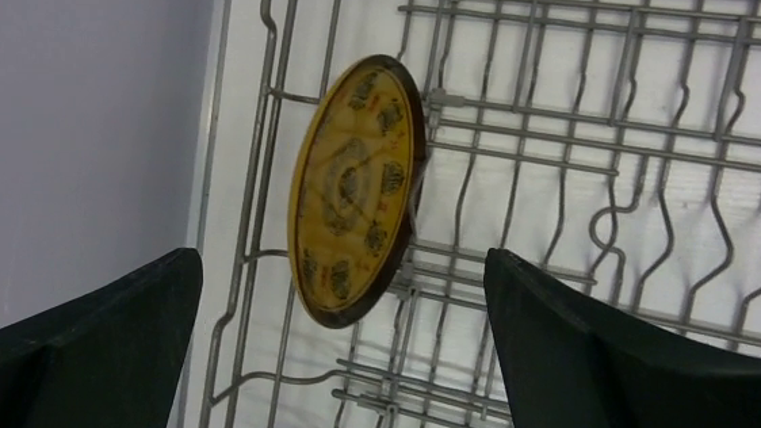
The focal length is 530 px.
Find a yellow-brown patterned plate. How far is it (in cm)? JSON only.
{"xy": [362, 156], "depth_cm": 29.0}
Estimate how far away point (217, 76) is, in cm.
40.7
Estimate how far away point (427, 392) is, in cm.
36.4
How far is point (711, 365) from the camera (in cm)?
6.5
